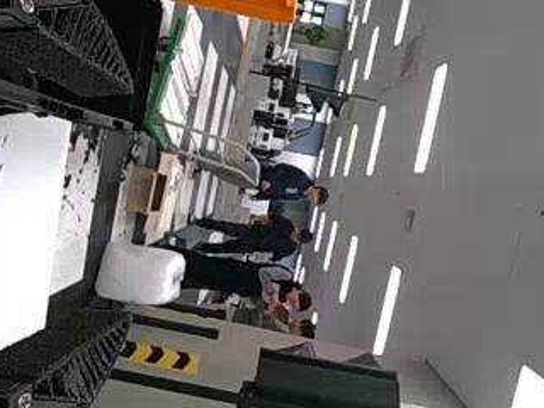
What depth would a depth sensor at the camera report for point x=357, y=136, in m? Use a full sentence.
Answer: The distance from the camera to point x=357, y=136 comes out to 8.48 meters.
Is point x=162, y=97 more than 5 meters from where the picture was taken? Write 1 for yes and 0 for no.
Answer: 0
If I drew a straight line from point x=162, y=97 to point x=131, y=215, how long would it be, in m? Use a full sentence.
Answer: The actual distance between point x=162, y=97 and point x=131, y=215 is close to 0.99 meters.
